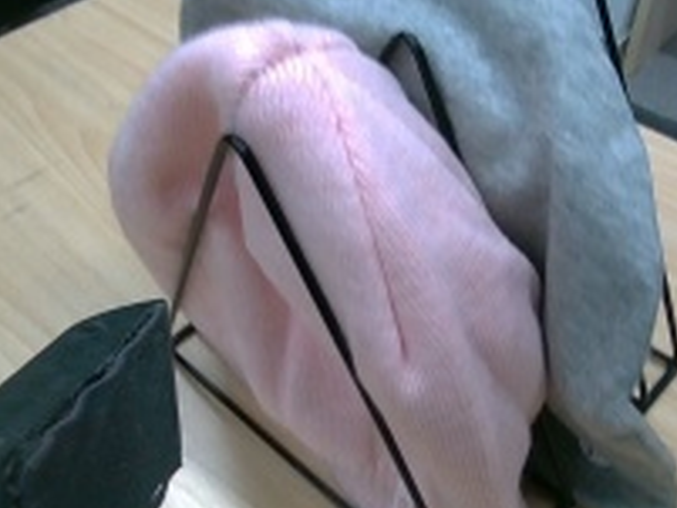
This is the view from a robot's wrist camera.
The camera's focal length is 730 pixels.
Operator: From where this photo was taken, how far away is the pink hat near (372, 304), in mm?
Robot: About 177 mm.
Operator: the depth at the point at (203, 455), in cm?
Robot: Roughly 32.0 cm from the viewpoint.
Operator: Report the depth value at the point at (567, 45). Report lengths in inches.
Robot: Approximately 7.5 in.
